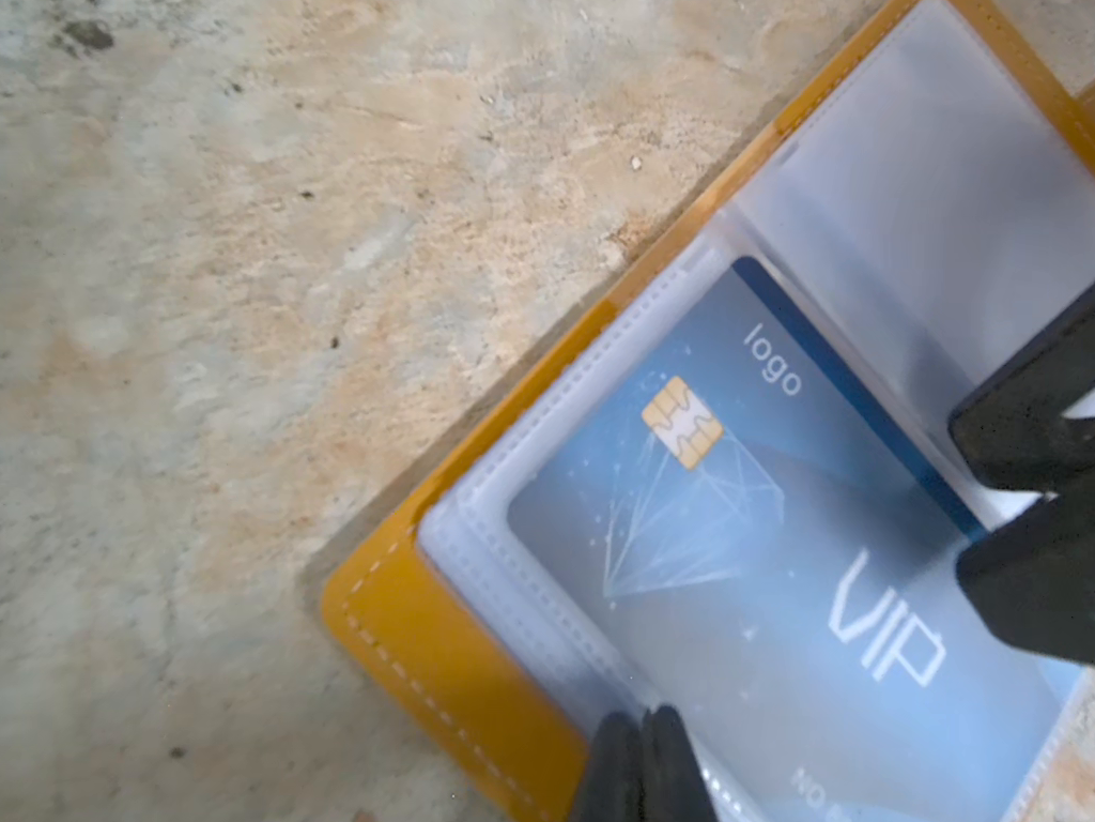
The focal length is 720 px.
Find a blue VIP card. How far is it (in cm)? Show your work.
Location: (740, 519)
Endpoints: (623, 383), (1003, 819)
Size in the image = sqrt((1003 - 623)^2 + (819 - 383)^2) = 578 px
Real size ≈ 8.7 cm
Depth = focal length * real size / size in the image = 720 * 8.7 / 578 = 10.8 cm
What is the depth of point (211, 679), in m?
0.092
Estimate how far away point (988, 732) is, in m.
0.113
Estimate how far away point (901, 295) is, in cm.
12.6
